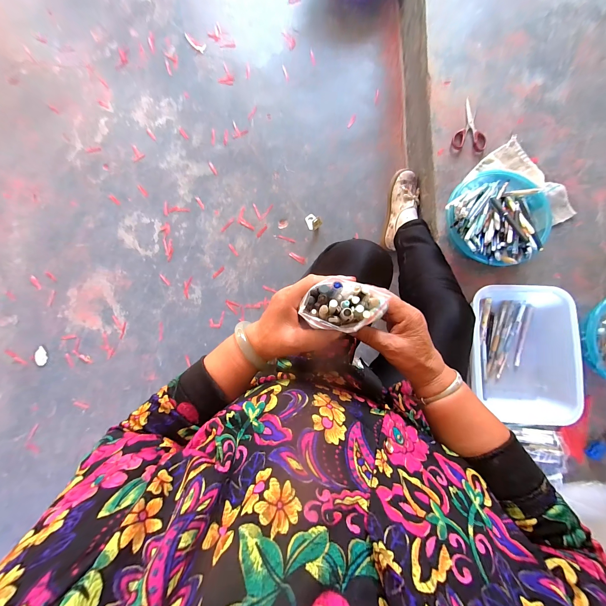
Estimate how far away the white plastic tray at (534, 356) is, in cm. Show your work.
Opposite edges: (527, 285), (527, 427)
Physical size ≈ 32.5 cm
Size in pixels = 427 - 285 = 142 px
Focal length ≈ 260 px
Distance from the camera = focal length · physical size / size in pixels = 260 · 32.5 / 142 = 59.5 cm
